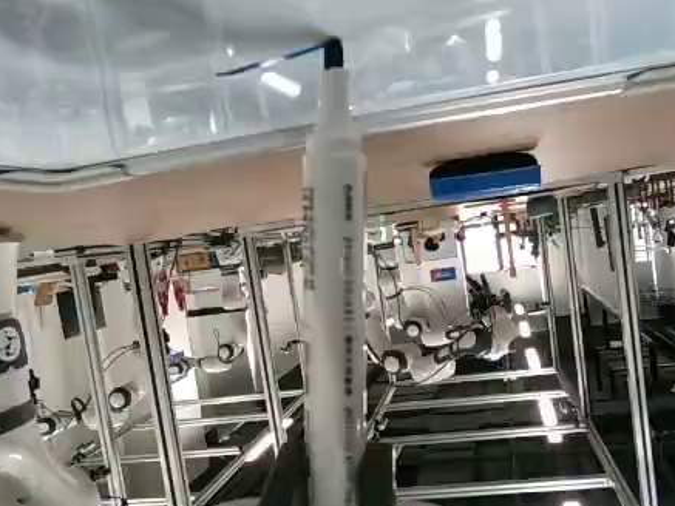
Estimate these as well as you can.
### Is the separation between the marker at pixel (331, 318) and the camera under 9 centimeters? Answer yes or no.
no

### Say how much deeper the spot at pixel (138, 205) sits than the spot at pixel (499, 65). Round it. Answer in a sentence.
The additional distance from the camera to the spot at pixel (138, 205), beyond the spot at pixel (499, 65), is 40 centimeters.

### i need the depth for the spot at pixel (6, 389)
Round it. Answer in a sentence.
The distance between the lens and the spot at pixel (6, 389) is 65 centimeters.

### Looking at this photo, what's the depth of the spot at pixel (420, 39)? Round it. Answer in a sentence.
The camera sees the spot at pixel (420, 39) at a depth of 16 centimeters.

